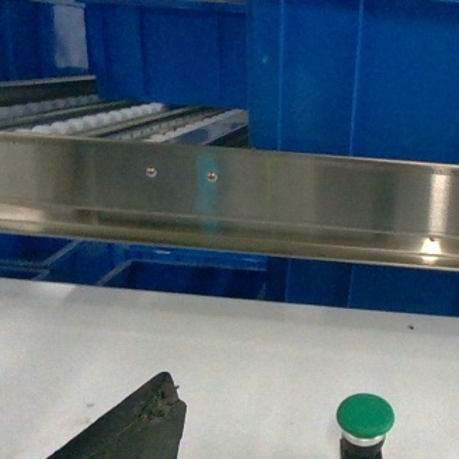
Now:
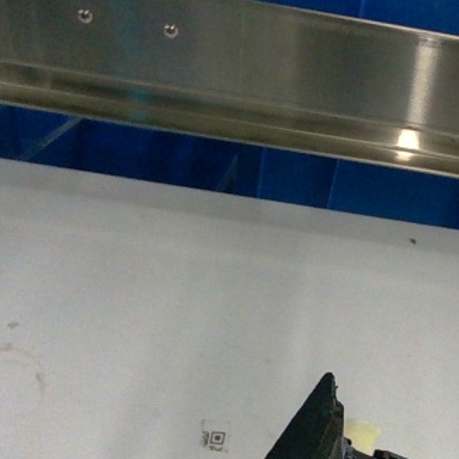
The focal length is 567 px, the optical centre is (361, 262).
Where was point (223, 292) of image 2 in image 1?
[255, 374]
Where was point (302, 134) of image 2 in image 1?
[312, 244]
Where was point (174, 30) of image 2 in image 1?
[215, 176]
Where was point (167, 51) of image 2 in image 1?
[211, 192]
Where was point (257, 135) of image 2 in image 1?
[278, 248]
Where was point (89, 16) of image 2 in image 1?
[154, 172]
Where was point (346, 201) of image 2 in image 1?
[362, 308]
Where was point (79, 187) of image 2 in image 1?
[140, 302]
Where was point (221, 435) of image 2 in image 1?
out of view
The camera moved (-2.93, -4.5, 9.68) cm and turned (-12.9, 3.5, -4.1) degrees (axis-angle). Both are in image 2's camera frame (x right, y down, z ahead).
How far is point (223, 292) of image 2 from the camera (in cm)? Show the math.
In image 1: (255, 374)
Lens distortion: small
Corrected for the turn = (255, 374) rotated by (12.9, -3.5, 4.1) degrees = (218, 237)
Disparity in y = 237 - 292 = -55 px
Pixels from centre = 237 - 262 = -25 px
Depth = (focal length × move down - pixels from centre × move ahead) / disparity = (567 × (-4.5) - (-25) × 9.68) / (-55) = (-2551.5 - (-242)) / (-55) = -2309.5 / (-55) = 42.0 cm
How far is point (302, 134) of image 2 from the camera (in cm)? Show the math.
In image 1: (312, 244)
Lens distortion: small
Corrected for the turn = (312, 244) rotated by (12.9, -3.5, 4.1) degrees = (281, 108)
Disparity in y = 108 - 134 = -26 px
Pixels from centre = 108 - 262 = -154 px
Depth = (focal length × move down - pixels from centre × move ahead) / disparity = (567 × (-4.5) - (-154) × 9.68) / (-26) = (-2551.5 - (-1490.72)) / (-26) = -1060.78 / (-26) = 40.8 cm
